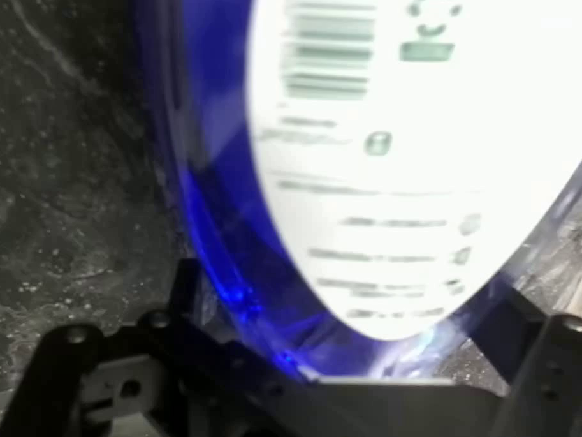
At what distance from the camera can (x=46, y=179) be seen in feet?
0.465

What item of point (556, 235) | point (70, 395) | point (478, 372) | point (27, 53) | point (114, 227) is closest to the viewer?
point (70, 395)

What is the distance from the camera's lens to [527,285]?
23.1 centimetres

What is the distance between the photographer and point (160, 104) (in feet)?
0.428

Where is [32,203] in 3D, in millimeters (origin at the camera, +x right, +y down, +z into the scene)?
(-84, -5, 145)

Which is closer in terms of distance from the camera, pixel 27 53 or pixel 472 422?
pixel 472 422

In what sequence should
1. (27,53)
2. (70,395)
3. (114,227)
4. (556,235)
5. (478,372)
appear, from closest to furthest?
(70,395) → (27,53) → (114,227) → (556,235) → (478,372)

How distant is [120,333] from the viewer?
0.115 metres

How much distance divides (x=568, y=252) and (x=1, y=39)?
23.4 cm

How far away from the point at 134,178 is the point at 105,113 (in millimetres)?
23

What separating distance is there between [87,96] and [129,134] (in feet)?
0.053

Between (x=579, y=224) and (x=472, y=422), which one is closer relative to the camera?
(x=472, y=422)

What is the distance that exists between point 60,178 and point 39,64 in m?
0.036

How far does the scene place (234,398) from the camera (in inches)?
3.27

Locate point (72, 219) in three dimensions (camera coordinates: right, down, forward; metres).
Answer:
(-0.074, 0.000, 0.152)

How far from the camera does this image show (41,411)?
0.081 m

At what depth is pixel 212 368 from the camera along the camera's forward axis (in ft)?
0.294

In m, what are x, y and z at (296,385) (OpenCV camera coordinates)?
(0.001, 0.031, 0.087)

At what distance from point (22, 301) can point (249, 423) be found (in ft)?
0.410

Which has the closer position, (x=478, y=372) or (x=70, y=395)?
(x=70, y=395)

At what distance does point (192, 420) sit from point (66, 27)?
10.4 centimetres

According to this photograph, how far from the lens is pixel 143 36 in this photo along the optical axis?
0.124 meters

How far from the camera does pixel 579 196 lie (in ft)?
0.652
